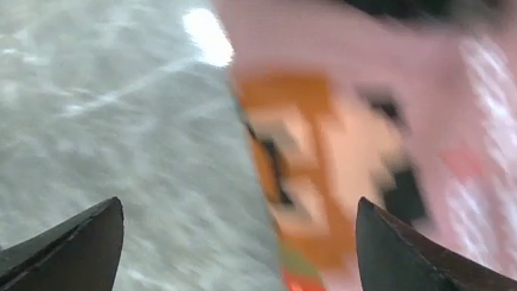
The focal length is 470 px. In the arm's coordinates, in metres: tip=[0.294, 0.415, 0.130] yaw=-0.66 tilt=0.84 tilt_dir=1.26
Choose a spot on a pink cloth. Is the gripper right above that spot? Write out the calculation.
Pink cloth: pixel (511, 106)
Going straight down, the gripper lands at: (320, 168)
Offset right in the picture ≈ 0.088 m
Offset up in the picture ≈ 0.033 m
Picture right, in the arm's axes = (cos(yaw), sin(yaw)) = (cos(-0.66), sin(-0.66)) = (0.790, -0.613)
Picture up, in the arm's axes = (-sin(yaw), cos(yaw)) = (0.613, 0.790)
Move = offset right * picture right + offset up * picture up = 0.088 * (0.790, -0.613) + 0.033 * (0.613, 0.790) = (0.090, -0.028) m
Target = tip + move = (0.294, 0.415) + (0.090, -0.028) = (0.384, 0.387) m
Length of the move = sqrt(0.090^2 + (-0.028)^2) = 0.094 m
Lined up (within 0.02 m)? 0.094 >= 0.02, so no
